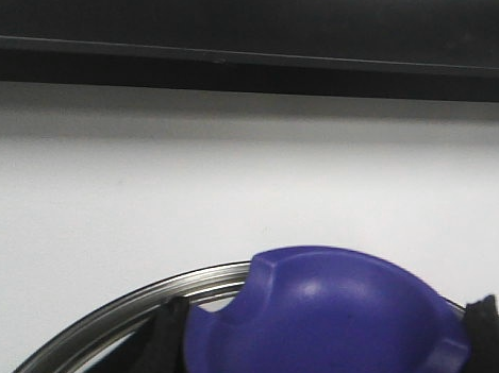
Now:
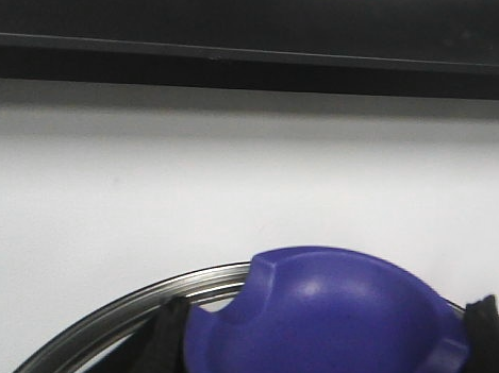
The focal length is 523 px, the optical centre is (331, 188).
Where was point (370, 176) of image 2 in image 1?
[371, 178]
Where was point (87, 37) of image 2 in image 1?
[92, 39]
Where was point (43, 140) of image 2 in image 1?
[46, 141]
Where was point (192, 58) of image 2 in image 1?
[195, 61]
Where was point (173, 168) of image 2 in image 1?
[176, 169]
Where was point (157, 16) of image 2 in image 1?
[161, 18]
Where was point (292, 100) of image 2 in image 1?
[293, 101]
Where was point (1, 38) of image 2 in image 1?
[6, 40]
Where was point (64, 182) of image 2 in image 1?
[67, 182]
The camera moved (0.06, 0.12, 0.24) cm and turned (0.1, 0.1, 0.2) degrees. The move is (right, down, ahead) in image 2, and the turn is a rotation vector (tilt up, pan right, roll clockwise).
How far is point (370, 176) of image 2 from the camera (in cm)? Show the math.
Match in image 1: (371, 178)
Lens distortion: small
Without the rotation = (371, 178) rotated by (-0.1, -0.1, -0.2) degrees = (370, 179)
Disparity in y = 179 - 176 = 3 px, too small to triangulate
Estimated depth: about 41.3 cm
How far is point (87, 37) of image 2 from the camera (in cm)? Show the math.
Match in image 1: (92, 39)
Lens distortion: small
Without the rotation = (92, 39) rotated by (-0.1, -0.1, -0.2) degrees = (90, 41)
Disparity in y = 41 - 37 = 4 px, too small to triangulate
Estimated depth: about 27.2 cm
